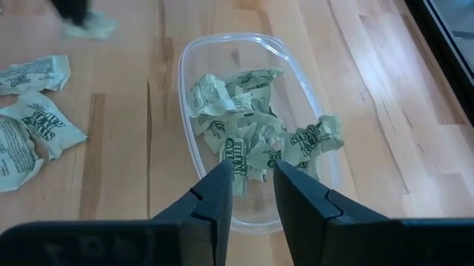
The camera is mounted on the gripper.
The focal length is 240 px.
From the fingertips, the distance to the green-and-white Stevia packet @ x=33, y=111 comes to 171 mm.
